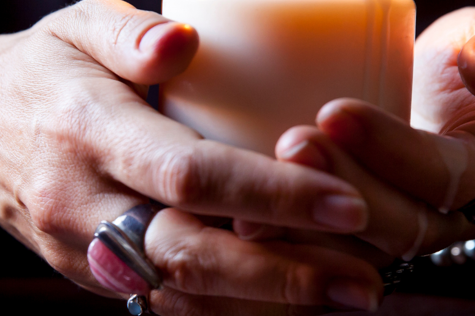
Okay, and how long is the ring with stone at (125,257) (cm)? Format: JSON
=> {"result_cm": 2.5}
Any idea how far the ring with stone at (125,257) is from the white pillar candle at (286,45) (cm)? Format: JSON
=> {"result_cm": 6.6}
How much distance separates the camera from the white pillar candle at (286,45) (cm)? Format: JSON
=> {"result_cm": 19.3}
